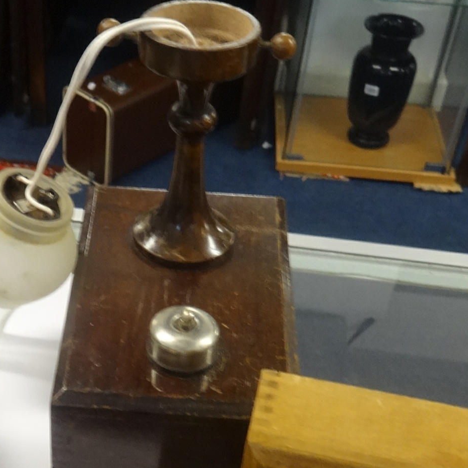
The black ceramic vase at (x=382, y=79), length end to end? 0.7 ft
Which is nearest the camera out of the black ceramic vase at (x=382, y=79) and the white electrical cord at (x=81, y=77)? the white electrical cord
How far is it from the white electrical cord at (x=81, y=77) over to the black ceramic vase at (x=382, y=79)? 3.8 ft
